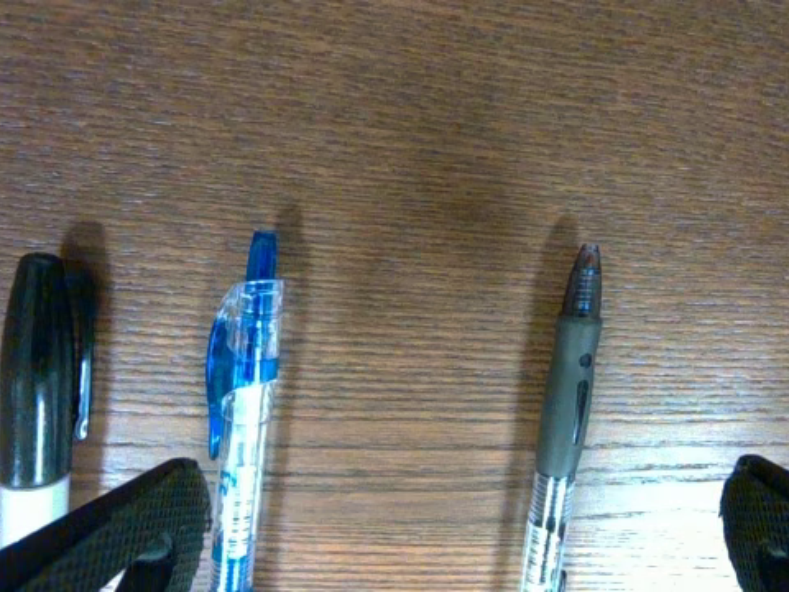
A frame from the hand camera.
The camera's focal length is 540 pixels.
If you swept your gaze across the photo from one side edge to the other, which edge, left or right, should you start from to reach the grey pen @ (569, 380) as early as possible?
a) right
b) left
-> a
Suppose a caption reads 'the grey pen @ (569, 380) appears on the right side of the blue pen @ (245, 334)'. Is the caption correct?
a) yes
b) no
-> a
